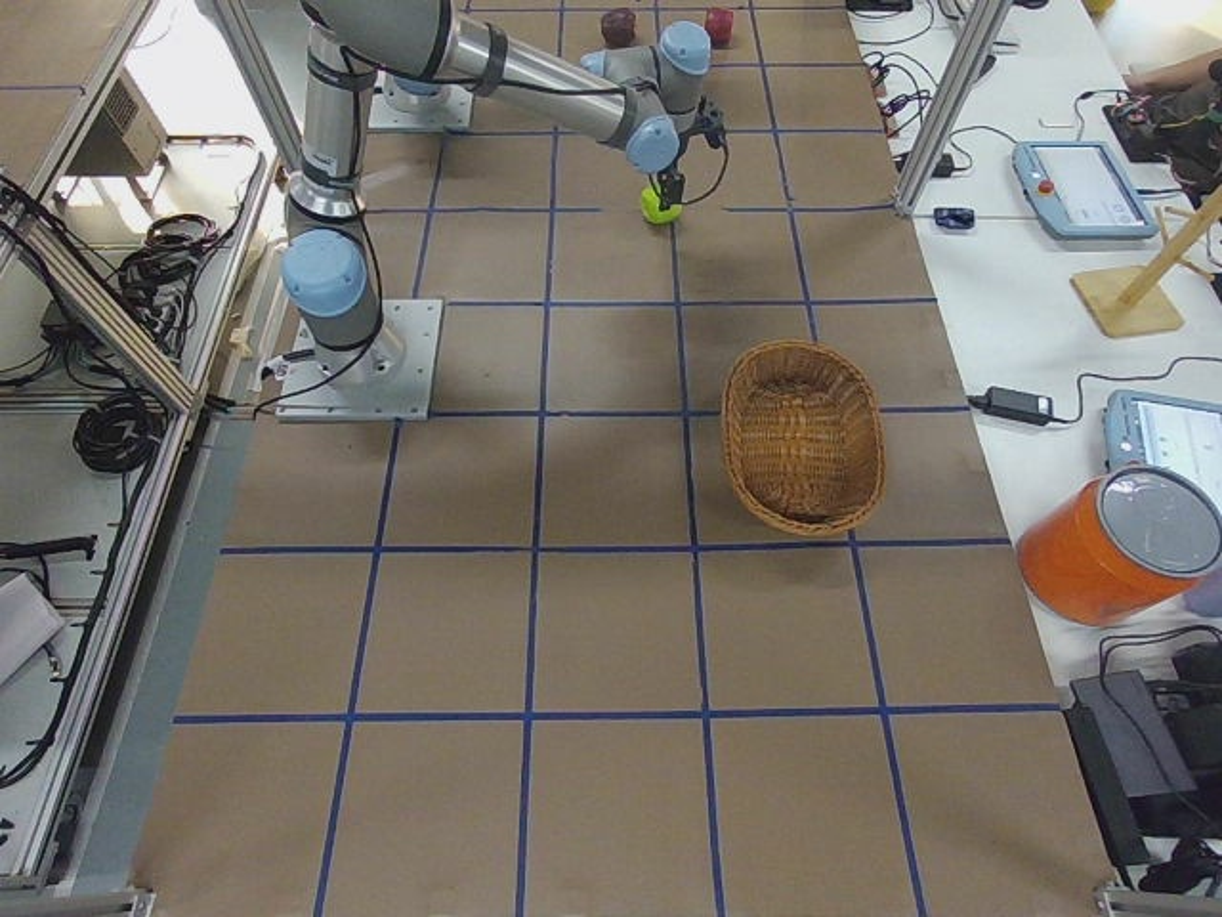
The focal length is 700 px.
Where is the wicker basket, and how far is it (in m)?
(804, 430), 1.141 m
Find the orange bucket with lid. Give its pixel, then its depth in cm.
(1117, 545), 92.5 cm
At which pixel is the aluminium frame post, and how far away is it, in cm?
(965, 62), 113.4 cm
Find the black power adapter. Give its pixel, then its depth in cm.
(995, 402), 125.7 cm
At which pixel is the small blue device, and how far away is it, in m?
(951, 218), 1.495 m
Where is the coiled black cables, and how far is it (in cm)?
(113, 434), 198.4 cm
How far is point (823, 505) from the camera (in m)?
1.084
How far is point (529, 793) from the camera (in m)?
0.900
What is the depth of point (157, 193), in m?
2.412
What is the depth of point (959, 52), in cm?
113.5
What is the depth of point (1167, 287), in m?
1.403
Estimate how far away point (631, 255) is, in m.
1.362
